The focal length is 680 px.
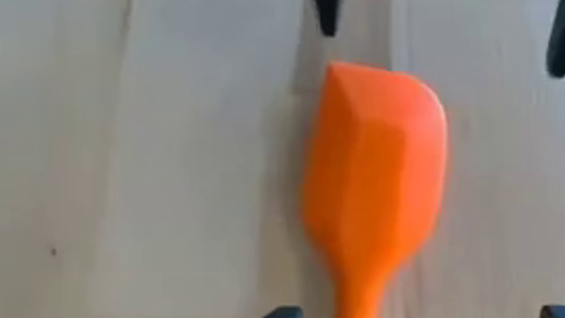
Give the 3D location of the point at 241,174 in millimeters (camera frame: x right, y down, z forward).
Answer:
(-11, 5, 197)

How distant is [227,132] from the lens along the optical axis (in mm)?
203

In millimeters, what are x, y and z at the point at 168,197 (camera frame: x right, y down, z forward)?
(-31, 11, 194)

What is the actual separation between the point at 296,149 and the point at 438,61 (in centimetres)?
5.5

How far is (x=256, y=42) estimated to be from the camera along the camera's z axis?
0.712 feet

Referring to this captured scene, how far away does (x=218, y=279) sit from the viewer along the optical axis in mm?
183

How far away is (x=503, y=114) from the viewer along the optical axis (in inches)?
8.10

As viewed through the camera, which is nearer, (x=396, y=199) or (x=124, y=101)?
(x=396, y=199)

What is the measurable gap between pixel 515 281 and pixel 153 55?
4.98 inches

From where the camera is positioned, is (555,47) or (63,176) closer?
(555,47)

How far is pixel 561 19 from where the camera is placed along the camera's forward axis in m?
0.168

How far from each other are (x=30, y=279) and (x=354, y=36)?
118 millimetres

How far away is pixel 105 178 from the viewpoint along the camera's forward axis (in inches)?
7.75

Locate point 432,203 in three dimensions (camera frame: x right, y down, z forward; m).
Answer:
(0.043, 0.013, 0.188)

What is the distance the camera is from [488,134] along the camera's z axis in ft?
0.665

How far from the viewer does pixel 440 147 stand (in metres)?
0.194

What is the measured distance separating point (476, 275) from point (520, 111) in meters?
0.056

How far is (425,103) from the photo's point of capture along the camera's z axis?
199mm

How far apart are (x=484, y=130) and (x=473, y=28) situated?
0.038 metres

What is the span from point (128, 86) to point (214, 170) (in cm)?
3.8

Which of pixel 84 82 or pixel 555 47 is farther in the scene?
pixel 84 82
